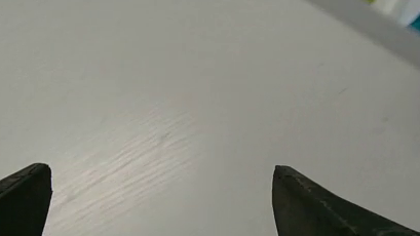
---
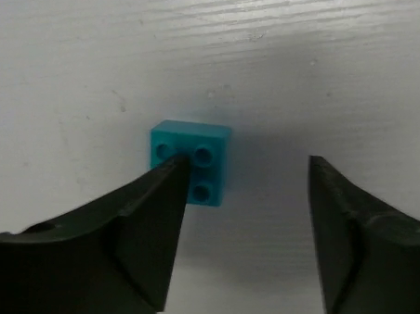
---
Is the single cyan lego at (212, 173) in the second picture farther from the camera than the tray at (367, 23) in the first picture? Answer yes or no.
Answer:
no
